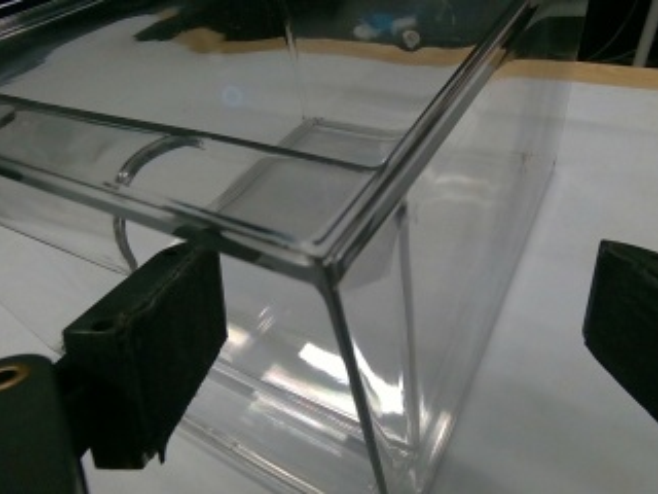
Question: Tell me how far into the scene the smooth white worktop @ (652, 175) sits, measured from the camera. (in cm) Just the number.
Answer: 20.4

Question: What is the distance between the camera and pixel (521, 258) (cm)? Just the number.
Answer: 18.0

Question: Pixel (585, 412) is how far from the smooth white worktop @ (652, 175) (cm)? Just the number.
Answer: 13.6

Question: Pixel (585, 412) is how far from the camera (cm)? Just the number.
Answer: 13.3

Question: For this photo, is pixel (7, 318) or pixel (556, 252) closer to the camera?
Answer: pixel (556, 252)

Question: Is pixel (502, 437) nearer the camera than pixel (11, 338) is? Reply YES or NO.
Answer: YES.

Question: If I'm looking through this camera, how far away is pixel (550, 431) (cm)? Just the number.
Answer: 13.1

